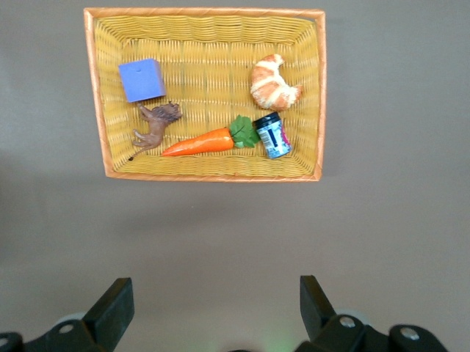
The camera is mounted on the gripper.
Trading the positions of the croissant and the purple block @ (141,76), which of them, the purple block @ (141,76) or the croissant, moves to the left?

the croissant

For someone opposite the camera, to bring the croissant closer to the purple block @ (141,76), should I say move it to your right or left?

right

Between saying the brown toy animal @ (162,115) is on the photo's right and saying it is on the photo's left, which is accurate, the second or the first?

the second

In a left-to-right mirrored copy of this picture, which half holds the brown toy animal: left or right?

right

